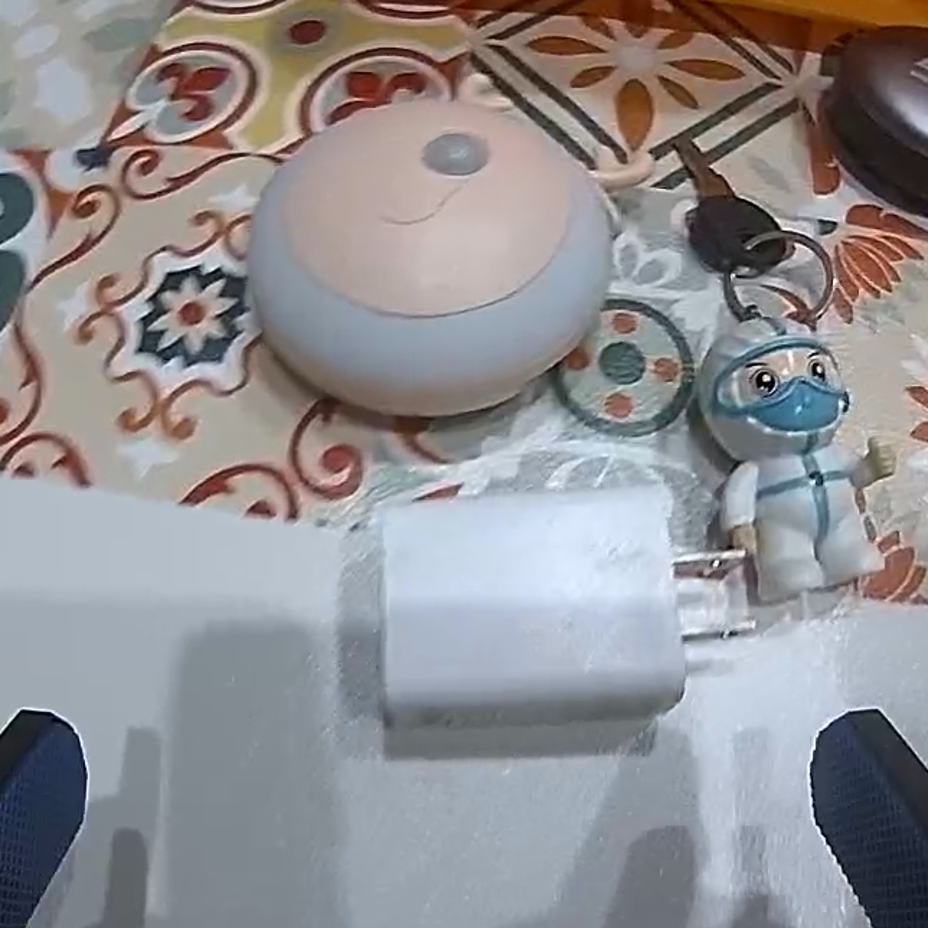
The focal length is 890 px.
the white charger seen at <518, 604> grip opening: 3.6cm.
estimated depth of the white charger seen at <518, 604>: 13.4cm.
